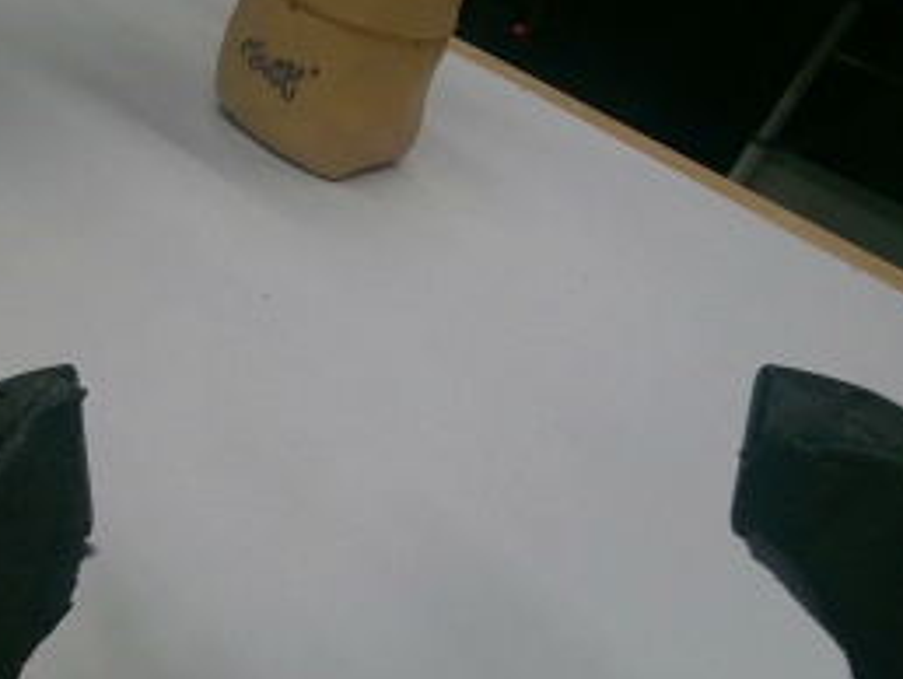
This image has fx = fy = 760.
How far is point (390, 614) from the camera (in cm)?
15.7
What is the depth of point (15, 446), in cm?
7.3
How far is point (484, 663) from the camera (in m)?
0.154
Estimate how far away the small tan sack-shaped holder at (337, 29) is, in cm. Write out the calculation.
Real size ≈ 7.6 cm
Edge pixels: (236, 12), (427, 80)
Size in the image = √((427 - 236)² + (80 - 12)²) = 203 px
Depth = focal length × real size / size in the image = 760 × 7.6 / 203 = 28.5 cm
